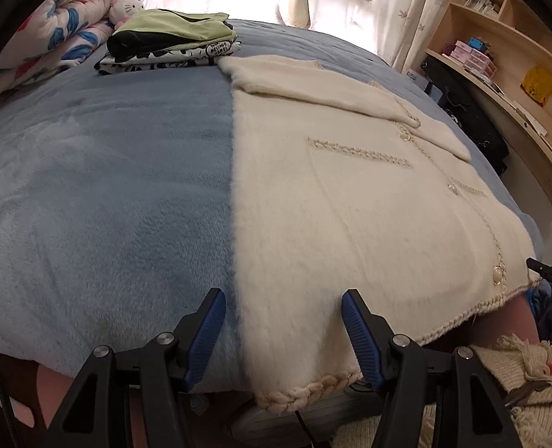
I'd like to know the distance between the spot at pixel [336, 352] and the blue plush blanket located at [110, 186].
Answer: 0.195 m.
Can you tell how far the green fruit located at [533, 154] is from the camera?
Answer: No green fruit in view, so I can't say.
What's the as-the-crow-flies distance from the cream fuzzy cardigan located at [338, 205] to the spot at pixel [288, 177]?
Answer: 0.044 m.
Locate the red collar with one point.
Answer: I don't see a red collar.
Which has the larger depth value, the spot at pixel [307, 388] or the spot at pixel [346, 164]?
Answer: The spot at pixel [346, 164].
